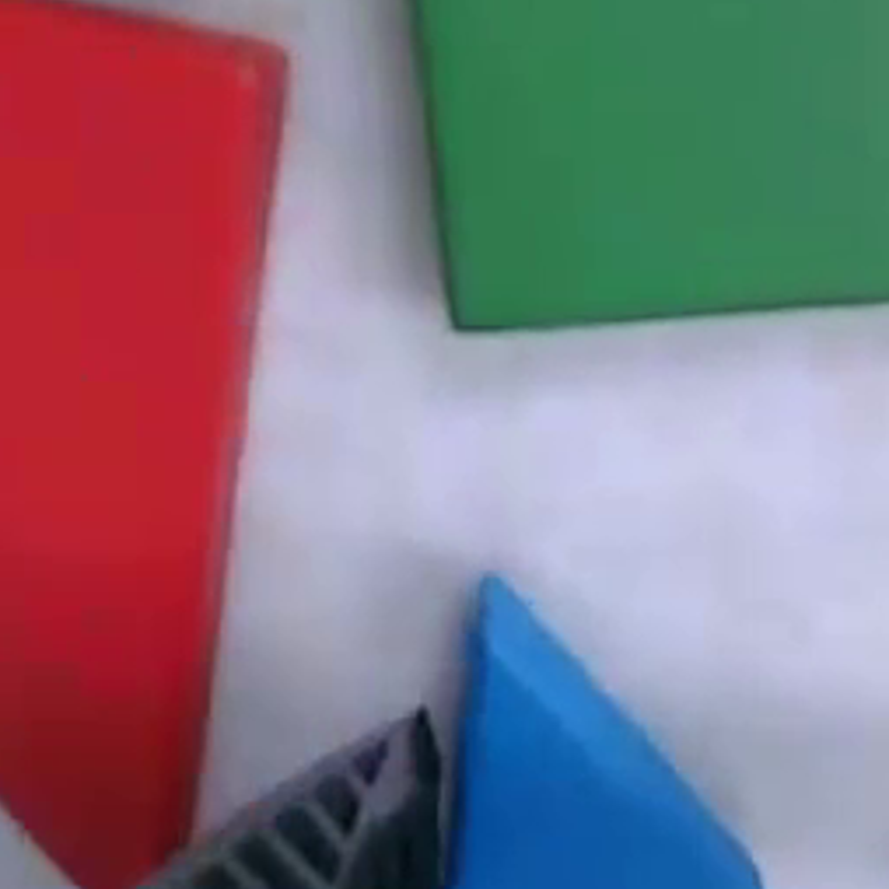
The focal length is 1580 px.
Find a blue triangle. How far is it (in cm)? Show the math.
Pixel: (565, 859)
Opposite edges: (449, 850), (762, 884)
Span in pixels = sqrt((762 - 449)**2 + (884 - 850)**2) = 315 px
Physical span ~ 2.3 cm
Depth = focal length * physical span / span in pixels = 1580 * 2.3 / 315 = 11.5 cm
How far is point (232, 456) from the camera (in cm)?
11.1
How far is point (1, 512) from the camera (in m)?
0.108
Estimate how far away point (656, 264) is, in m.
0.098
